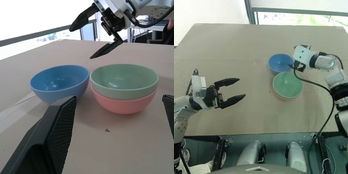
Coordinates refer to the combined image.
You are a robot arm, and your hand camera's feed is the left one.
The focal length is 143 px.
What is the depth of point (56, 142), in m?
0.066
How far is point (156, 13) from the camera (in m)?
0.313
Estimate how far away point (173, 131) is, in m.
0.090
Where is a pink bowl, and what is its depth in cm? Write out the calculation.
Position in the image: (123, 103)
Opposite edges: (95, 98), (150, 102)
Apparent size = √((150 - 95)² + (102 - 98)²) = 55 px
True size ≈ 10.5 cm
Depth = focal length × true size / apparent size = 143 × 10.5 / 55 = 27.3 cm
